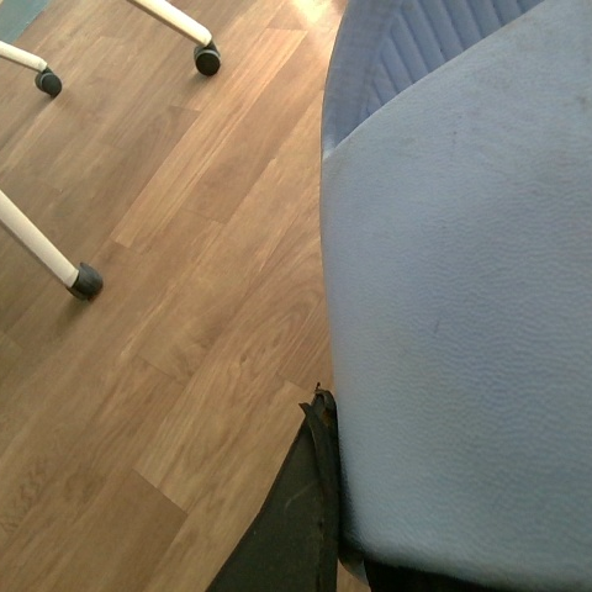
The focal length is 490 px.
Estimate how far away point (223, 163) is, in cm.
84.5
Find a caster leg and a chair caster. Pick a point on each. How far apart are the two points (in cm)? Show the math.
Caster leg: at (86, 286), depth ≈ 78.3 cm
Chair caster: at (207, 56), depth ≈ 92.8 cm
Offset across the image ≈ 47.2 cm
Depth offset = 92.8 − 78.3 = 14.5 cm
Distance = √(offset across the image² + depth offset²) = √(47.2² + 14.5²) = 49.4 cm
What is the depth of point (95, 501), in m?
0.655
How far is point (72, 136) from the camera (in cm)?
107.8
